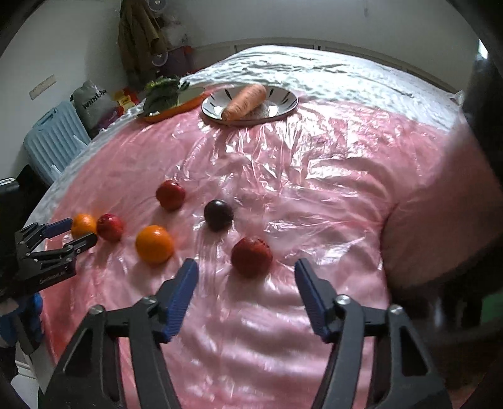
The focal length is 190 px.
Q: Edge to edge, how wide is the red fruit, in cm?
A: 3.3
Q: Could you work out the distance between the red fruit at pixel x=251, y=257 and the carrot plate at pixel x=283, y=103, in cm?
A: 33.9
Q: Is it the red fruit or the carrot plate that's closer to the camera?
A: red fruit
